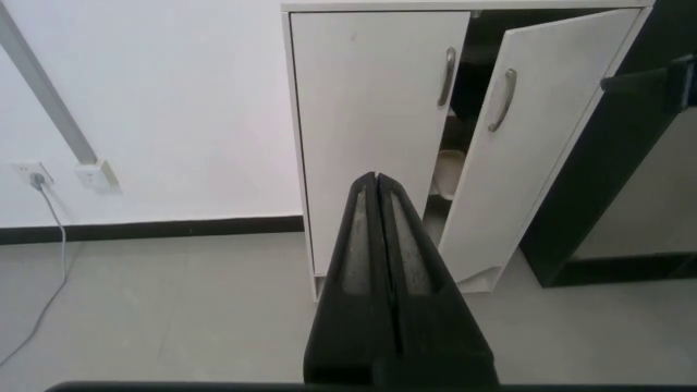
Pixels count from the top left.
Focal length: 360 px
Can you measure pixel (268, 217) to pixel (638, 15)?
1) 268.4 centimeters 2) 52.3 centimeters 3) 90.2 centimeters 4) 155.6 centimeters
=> 3
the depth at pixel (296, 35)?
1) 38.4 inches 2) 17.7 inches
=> 2
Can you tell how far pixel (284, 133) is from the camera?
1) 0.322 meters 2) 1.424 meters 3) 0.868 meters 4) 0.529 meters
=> 3
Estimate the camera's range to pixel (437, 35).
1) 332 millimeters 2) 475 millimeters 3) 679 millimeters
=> 2
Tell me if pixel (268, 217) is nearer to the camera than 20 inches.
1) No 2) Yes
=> 1
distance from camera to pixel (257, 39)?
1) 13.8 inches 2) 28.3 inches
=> 2
